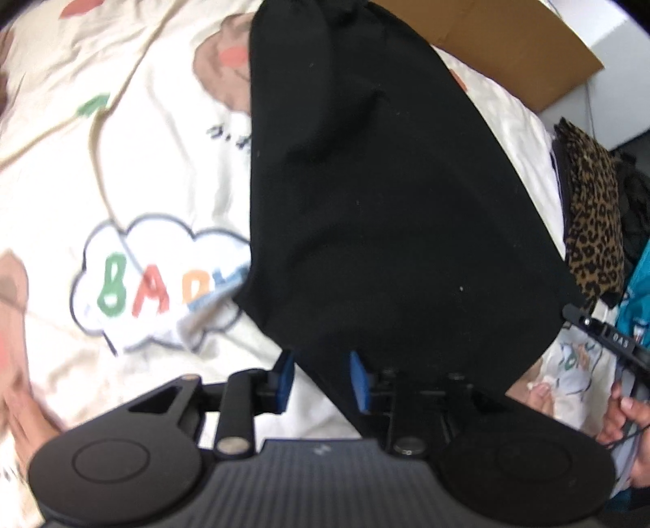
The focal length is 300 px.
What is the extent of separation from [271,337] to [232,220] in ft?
0.29

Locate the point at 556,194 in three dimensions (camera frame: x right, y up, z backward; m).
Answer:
(0.315, 0.116, -0.299)

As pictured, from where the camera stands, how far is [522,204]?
268 millimetres

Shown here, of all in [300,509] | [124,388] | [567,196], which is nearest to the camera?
[300,509]

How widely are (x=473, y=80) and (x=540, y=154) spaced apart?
139 millimetres

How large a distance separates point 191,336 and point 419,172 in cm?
22.4

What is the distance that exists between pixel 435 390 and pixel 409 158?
0.700 ft

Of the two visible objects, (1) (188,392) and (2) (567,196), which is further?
(2) (567,196)

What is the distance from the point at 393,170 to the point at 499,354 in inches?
7.75

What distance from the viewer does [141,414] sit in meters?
0.06

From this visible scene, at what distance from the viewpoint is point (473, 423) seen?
63 millimetres

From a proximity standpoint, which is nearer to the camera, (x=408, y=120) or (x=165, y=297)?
(x=165, y=297)

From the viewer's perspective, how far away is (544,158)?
306 mm

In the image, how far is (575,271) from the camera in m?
0.28

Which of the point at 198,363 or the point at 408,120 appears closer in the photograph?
the point at 198,363

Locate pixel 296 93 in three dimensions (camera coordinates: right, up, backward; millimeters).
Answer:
(-21, 159, -219)

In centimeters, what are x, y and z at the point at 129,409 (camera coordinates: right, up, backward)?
(-5.5, -3.7, -6.8)

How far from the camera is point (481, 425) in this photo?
62 mm

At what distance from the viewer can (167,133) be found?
20.3 centimetres

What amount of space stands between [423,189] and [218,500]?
0.26 metres

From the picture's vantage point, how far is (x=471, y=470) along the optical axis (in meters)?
0.05

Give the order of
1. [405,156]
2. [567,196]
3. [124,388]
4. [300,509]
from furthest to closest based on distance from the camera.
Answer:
[567,196] > [405,156] > [124,388] > [300,509]

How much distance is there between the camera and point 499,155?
272 millimetres
